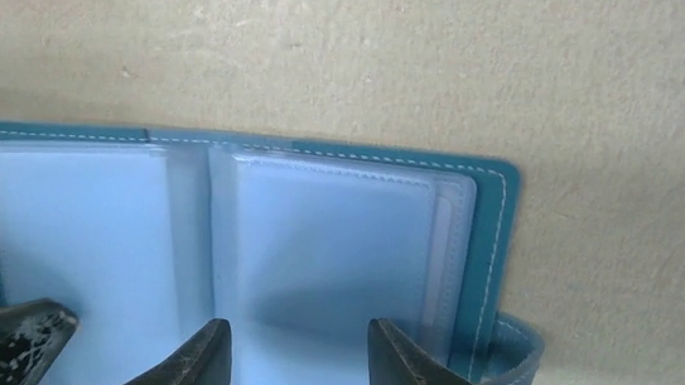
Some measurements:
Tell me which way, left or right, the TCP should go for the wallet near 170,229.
left
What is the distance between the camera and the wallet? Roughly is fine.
around 6 inches
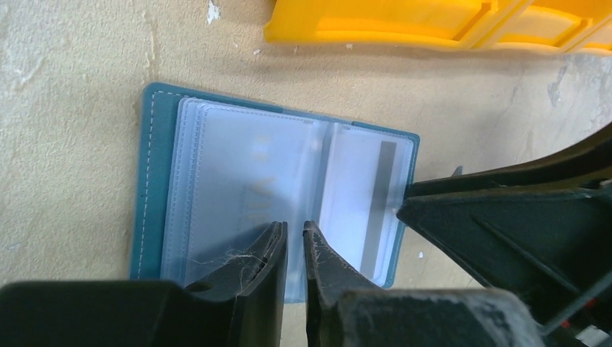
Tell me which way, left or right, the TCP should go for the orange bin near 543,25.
right
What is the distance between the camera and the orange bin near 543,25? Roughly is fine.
around 7 inches
